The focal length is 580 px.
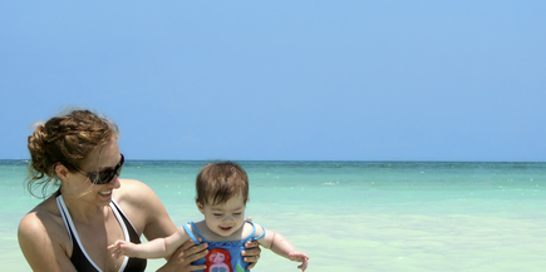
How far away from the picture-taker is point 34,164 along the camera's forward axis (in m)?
3.22

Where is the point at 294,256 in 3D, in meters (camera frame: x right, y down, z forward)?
(0.12, 0.70, 3.33)

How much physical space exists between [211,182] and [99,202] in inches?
25.2

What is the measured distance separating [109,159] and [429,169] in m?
38.2

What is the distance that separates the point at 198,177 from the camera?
3.32m

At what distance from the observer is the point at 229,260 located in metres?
3.32

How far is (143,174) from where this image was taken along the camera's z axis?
1125 inches

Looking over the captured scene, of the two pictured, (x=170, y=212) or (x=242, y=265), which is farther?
(x=170, y=212)

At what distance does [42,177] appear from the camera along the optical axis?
3.28 m

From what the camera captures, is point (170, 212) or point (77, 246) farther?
point (170, 212)

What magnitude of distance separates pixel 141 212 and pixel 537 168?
152 ft

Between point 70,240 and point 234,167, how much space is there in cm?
99

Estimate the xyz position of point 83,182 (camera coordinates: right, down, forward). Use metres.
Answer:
(-1.04, 0.25, 3.16)

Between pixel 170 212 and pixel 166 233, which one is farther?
pixel 170 212

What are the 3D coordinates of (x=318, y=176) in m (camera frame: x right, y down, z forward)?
(2.20, 1.96, 28.06)

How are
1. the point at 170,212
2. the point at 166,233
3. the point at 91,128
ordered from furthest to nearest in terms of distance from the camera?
the point at 170,212
the point at 166,233
the point at 91,128

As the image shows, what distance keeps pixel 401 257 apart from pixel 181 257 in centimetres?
326

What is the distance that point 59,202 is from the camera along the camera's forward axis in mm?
3282

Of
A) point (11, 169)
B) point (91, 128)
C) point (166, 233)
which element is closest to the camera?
point (91, 128)

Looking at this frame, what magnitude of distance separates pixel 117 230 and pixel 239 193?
31.9 inches

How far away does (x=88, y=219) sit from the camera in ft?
11.0

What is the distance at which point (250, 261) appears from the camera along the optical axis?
337 cm

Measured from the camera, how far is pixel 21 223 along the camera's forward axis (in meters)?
3.07
